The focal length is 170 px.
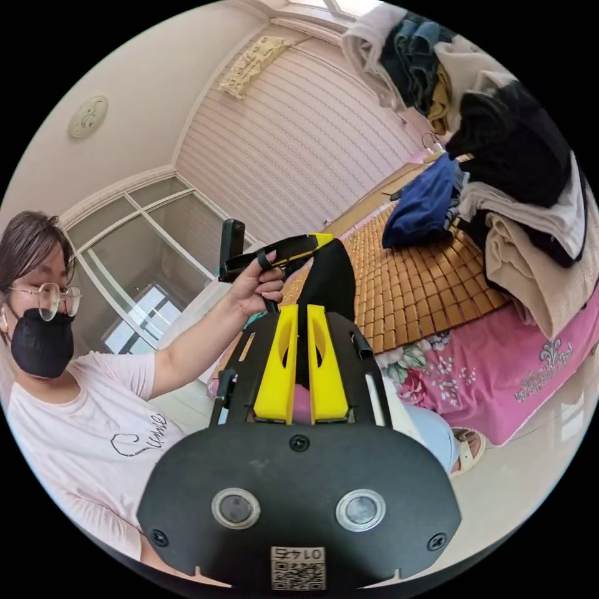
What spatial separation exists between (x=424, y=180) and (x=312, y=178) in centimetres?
188.4

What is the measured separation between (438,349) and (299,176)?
238.9 centimetres

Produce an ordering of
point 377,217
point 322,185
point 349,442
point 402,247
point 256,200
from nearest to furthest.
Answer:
1. point 349,442
2. point 402,247
3. point 377,217
4. point 322,185
5. point 256,200

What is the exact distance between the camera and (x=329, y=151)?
156.9 centimetres

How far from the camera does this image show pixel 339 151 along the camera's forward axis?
153.2 centimetres

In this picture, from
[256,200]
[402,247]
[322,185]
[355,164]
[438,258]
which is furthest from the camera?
[256,200]

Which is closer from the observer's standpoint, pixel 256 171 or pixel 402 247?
pixel 402 247

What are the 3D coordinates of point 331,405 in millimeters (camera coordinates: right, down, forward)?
(11, 37, 60)

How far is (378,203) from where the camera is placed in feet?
3.55

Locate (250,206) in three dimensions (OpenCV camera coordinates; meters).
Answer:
(-0.752, -1.487, 2.325)

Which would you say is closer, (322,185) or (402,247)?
(402,247)

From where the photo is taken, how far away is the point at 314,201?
205.5 cm

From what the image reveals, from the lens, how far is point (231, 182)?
2.12 m

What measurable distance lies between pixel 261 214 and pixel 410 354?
2670mm

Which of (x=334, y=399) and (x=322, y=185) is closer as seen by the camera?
(x=334, y=399)

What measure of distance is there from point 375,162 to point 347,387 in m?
2.32

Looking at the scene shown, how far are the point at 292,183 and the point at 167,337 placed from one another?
2.27 metres

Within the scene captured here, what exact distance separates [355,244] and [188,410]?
1944 mm

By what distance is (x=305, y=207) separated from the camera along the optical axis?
2141mm

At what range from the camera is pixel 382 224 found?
2.523ft

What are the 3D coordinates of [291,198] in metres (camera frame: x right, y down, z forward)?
(-0.130, -1.446, 2.106)

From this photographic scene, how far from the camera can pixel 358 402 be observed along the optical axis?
0.06 metres

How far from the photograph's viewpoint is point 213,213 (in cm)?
241.1
